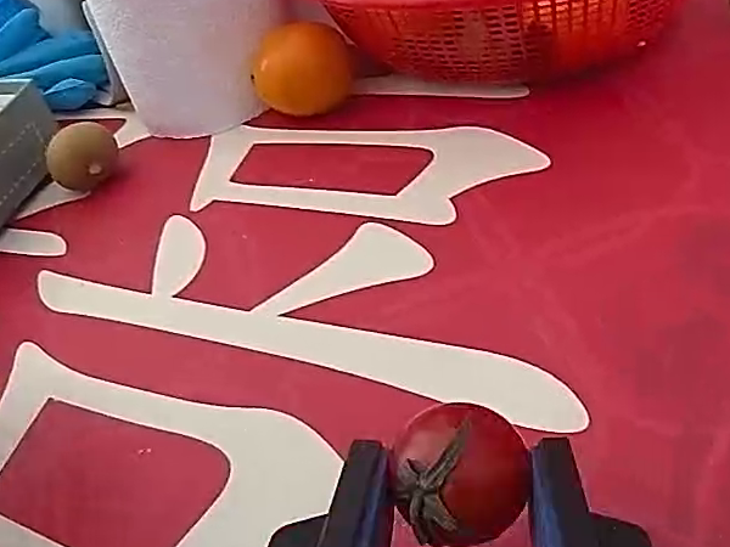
> Which side of the red cherry tomato at 458,460, right or left in the camera view, faces away from the orange at 303,65?
right
> To make the red cherry tomato at 458,460's bounding box enclose the orange at 303,65 as well, do you extend it on the left or right side?
left
> If depth keying removed only the more distant of the orange at 303,65 and the red cherry tomato at 458,460, would the red cherry tomato at 458,460 disappear from the picture?
no
